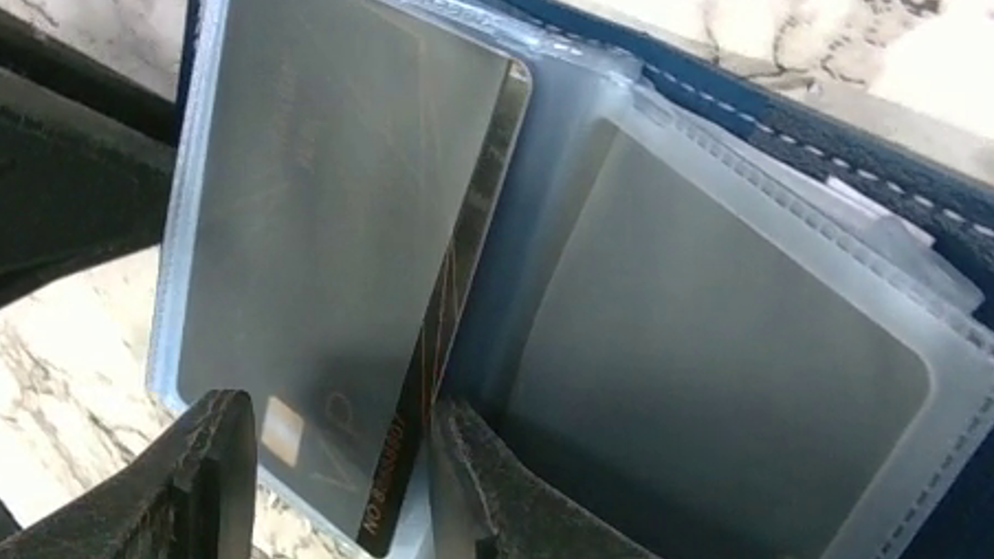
How much more forward travel do the fingers need to be level with the chip near column 328, row 196? -> Around 22 millimeters
